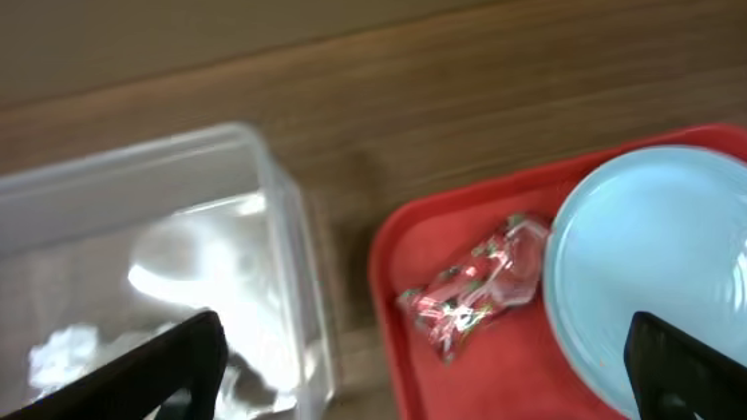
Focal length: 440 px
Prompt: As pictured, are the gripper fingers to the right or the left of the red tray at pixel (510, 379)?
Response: left

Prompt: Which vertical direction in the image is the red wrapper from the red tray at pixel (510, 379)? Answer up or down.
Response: up

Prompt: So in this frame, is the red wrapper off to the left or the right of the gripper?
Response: right

